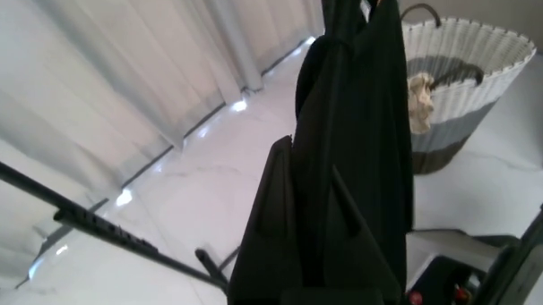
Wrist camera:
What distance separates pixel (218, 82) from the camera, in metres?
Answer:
1.555 m.
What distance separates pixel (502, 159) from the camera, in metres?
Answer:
1.084 m.
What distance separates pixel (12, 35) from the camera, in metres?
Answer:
0.945 m.
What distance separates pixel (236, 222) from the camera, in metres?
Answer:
1.248 m.
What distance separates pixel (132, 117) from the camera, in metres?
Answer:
1.386 m.
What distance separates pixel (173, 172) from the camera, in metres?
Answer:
1.506 m.
